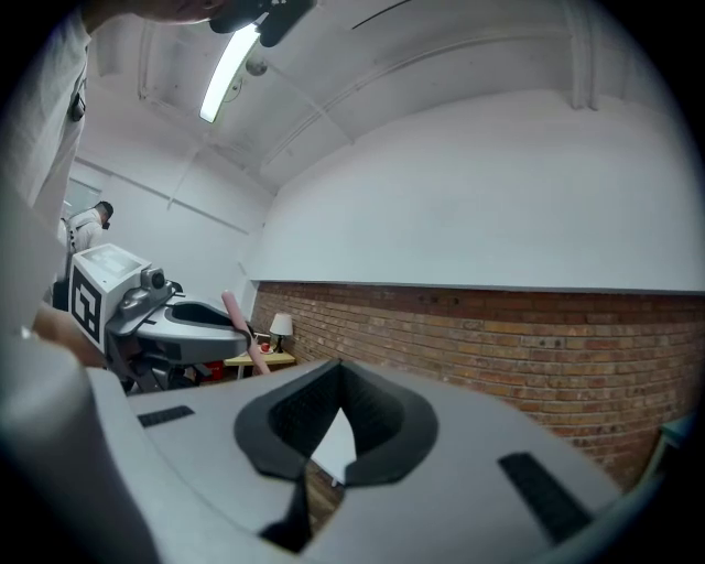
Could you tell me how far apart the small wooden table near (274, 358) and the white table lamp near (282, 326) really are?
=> Approximately 28.1 centimeters.
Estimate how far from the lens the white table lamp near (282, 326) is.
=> Roughly 136.6 centimeters.
